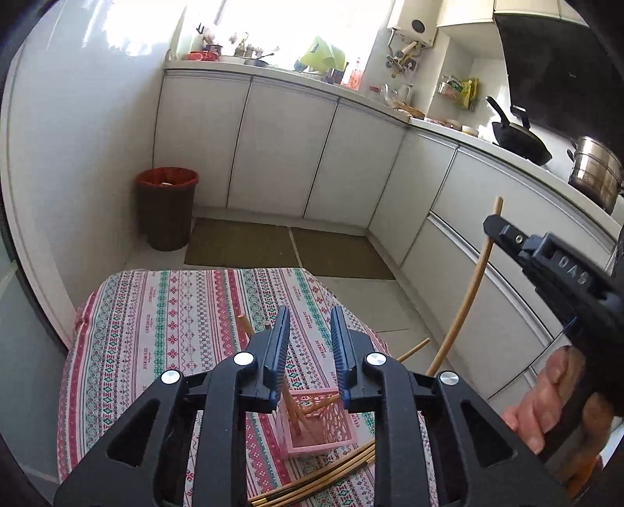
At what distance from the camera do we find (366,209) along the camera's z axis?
133.7 cm

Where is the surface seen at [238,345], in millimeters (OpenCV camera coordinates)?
(-129, 157, 384)

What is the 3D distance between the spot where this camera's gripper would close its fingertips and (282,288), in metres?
0.40

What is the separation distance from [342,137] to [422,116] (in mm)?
617

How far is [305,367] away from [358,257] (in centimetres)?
93.7

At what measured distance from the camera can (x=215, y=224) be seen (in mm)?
1150

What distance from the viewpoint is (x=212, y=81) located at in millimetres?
755

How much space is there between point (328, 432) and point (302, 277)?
36.3 cm

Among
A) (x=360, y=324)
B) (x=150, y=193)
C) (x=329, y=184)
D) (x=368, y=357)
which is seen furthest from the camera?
(x=329, y=184)

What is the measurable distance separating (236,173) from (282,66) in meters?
0.88

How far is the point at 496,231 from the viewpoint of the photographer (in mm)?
143

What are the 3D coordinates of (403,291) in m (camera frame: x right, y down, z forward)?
(0.453, 0.178, 1.132)

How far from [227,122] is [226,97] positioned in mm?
117

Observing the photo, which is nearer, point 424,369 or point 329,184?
point 424,369

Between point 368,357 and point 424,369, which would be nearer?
point 368,357

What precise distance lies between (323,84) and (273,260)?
2.730 ft

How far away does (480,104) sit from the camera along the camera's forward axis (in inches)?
41.52

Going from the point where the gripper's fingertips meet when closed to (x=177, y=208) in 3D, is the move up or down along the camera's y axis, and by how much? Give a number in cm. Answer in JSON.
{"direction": "up", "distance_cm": 21.6}

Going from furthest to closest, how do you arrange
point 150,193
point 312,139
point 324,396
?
1. point 312,139
2. point 150,193
3. point 324,396

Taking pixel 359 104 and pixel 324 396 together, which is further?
pixel 359 104

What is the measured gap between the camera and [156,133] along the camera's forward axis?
0.81 meters

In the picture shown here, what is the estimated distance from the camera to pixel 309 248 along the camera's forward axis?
1.22m

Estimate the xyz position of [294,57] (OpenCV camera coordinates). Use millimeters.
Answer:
(-118, -1311, 1189)

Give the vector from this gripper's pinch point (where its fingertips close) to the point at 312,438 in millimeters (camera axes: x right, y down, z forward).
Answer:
(1, 232, 145)

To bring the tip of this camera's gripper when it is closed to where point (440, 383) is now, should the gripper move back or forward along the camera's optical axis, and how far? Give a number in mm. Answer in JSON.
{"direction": "back", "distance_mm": 67}

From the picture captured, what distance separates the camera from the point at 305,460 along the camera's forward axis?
24.6 centimetres

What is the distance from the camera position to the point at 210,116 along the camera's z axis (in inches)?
33.42
